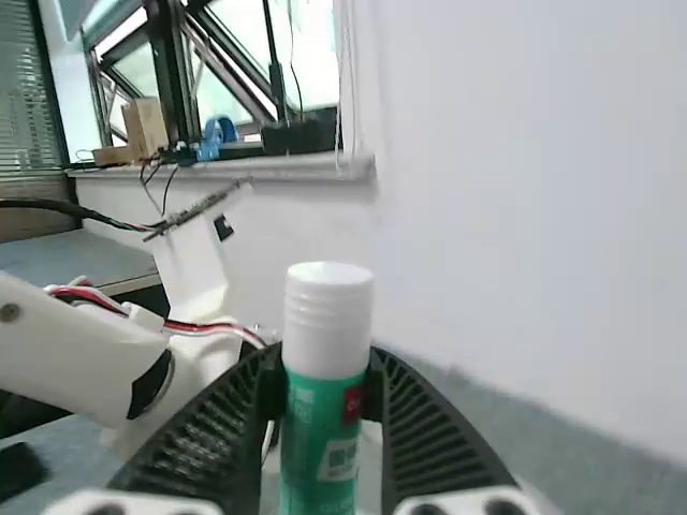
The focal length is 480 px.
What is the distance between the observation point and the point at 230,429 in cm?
9.3

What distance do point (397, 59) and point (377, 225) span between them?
0.215m

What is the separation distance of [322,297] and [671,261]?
416 mm

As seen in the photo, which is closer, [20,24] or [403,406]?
[403,406]

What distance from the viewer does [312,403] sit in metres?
0.116

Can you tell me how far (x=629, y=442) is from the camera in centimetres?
43.9

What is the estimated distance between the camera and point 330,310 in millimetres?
111

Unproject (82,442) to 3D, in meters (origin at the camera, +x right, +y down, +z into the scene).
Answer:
(-0.301, 0.205, 0.539)

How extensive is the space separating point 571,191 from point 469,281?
0.167 m

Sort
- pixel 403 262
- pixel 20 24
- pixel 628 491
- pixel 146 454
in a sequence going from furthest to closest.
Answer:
pixel 20 24
pixel 403 262
pixel 628 491
pixel 146 454

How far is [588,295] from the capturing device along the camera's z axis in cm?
48.4

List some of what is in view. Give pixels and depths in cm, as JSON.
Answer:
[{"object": "glue stick", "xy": [324, 355], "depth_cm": 11.4}]

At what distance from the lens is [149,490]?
0.254 ft

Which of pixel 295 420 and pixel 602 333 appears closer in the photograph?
pixel 295 420

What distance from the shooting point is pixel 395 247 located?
658 millimetres

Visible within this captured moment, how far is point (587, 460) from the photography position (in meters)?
0.424

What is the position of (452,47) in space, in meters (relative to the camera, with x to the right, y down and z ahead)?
(0.104, -0.221, 0.510)

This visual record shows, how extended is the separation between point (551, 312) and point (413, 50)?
32.8 centimetres
